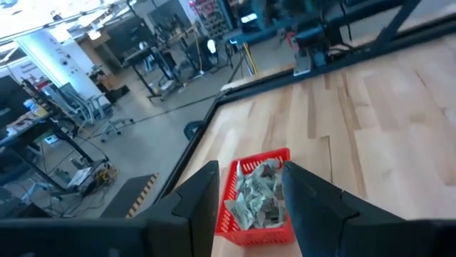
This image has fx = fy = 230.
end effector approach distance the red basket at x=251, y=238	14.8 cm
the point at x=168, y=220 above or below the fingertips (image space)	below
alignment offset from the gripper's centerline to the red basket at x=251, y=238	right by 1.8 cm and down by 18.8 cm
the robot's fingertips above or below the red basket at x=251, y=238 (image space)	above
